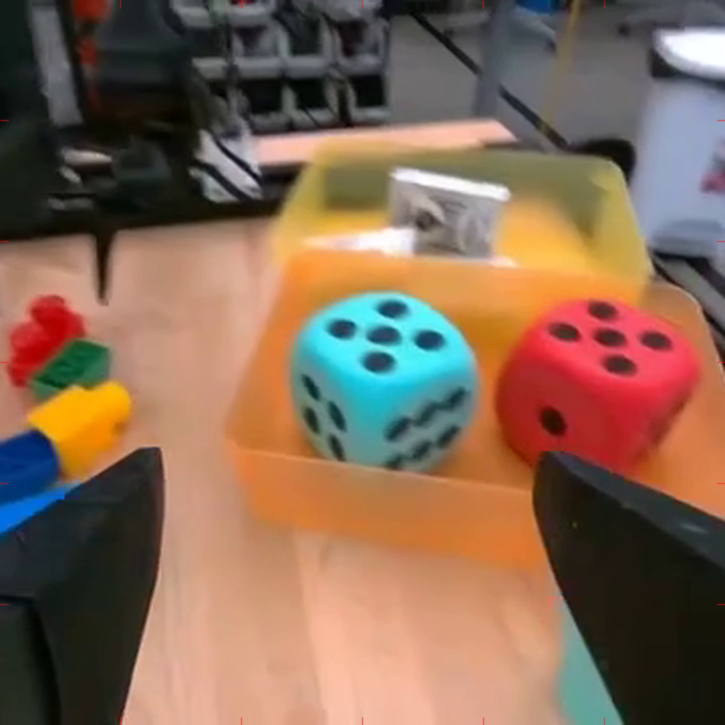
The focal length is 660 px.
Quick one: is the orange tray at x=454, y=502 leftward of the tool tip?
No

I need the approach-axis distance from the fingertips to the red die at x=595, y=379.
0.203 metres

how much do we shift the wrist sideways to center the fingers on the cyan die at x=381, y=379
Right: 0.032 metres

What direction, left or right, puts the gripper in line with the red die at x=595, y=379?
Right

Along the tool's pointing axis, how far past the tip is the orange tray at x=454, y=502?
0.164 metres

